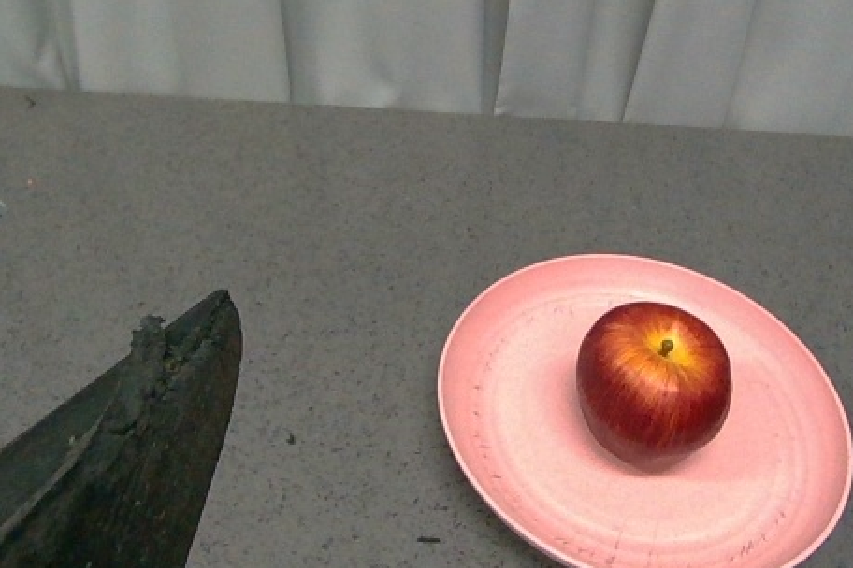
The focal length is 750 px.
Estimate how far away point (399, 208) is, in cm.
59.3
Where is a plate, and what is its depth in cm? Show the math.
Position in the image: (745, 509)
Endpoints: (443, 357), (847, 492)
Size in the image = sqrt((847 - 443)**2 + (492 - 357)**2) = 426 px
Actual size ~ 22.1 cm
Distance from the camera = focal length * actual size / size in the image = 750 * 22.1 / 426 = 38.9 cm
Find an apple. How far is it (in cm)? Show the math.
Position in the image: (653, 367)
Endpoints: (653, 303), (653, 469)
Size in the image = 469 - 303 = 166 px
Actual size ~ 8.4 cm
Distance from the camera = focal length * actual size / size in the image = 750 * 8.4 / 166 = 38.0 cm
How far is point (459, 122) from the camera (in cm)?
71.3
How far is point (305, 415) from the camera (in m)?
0.421
